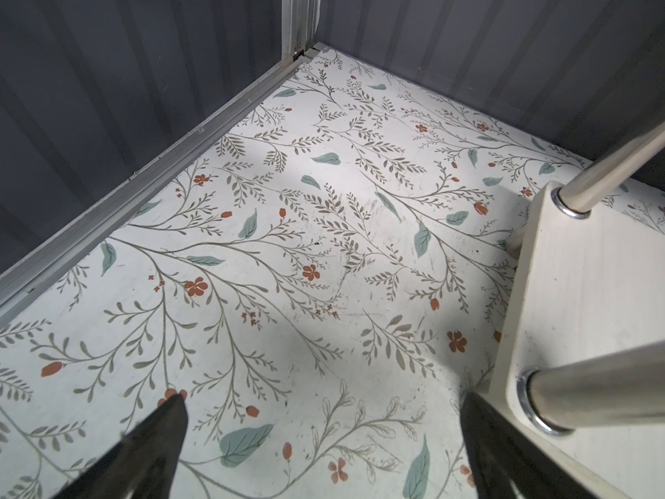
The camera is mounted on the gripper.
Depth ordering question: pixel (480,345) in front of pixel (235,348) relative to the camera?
No.

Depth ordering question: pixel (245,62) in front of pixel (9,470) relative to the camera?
No.

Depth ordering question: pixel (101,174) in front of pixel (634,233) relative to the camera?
No.

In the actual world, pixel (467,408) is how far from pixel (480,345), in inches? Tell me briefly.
It comes to 6.2 inches.

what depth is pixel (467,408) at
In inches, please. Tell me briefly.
Depth: 3.6 inches.

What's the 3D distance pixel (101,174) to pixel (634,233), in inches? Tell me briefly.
That's roughly 18.9 inches.

